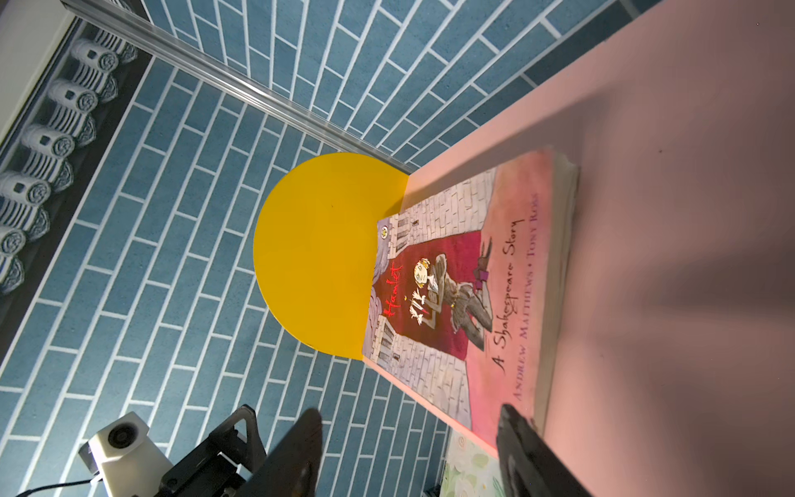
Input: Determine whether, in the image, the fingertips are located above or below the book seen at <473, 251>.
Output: below
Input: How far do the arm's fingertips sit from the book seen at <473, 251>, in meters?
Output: approx. 0.105 meters
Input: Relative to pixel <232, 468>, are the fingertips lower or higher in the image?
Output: higher
